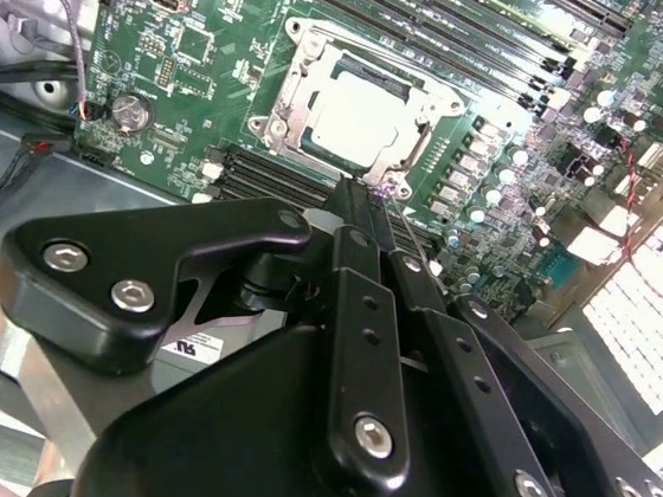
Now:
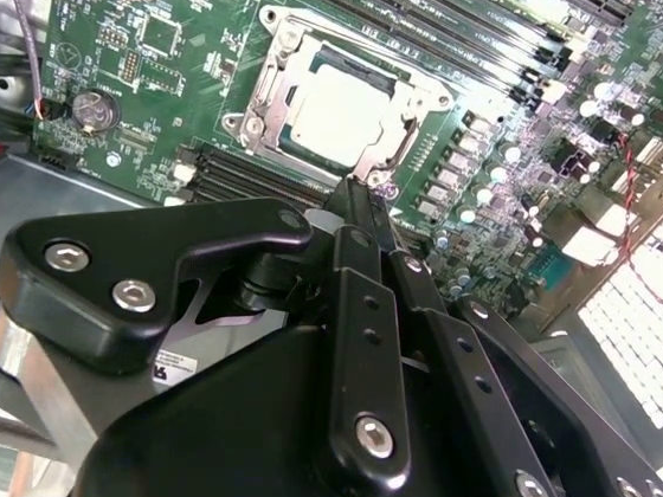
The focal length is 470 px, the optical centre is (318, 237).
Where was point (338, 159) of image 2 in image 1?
[355, 160]
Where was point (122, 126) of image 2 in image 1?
[156, 126]
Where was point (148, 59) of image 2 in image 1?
[182, 66]
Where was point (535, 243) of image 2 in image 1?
[542, 243]
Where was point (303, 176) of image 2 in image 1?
[322, 176]
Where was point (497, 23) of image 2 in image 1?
[506, 34]
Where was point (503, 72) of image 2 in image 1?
[512, 80]
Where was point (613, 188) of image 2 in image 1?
[617, 191]
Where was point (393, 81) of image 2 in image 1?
[408, 87]
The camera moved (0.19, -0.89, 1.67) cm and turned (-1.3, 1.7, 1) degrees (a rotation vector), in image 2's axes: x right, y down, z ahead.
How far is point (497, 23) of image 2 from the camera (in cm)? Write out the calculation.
Same point in image 1: (506, 34)
Lens distortion: small
With the camera's turn undone = (506, 34) rotated by (1.3, -1.7, -1) degrees = (488, 20)
Shift in x = 488 - 497 = -9 px, too small to triangulate
Depth ≈ 21.6 cm
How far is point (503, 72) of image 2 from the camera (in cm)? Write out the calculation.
Same point in image 1: (512, 80)
Lens distortion: small
With the camera's turn undone = (512, 80) rotated by (1.3, -1.7, -1) degrees = (494, 67)
Shift in x = 494 - 503 = -9 px, too small to triangulate
Depth ≈ 22.7 cm
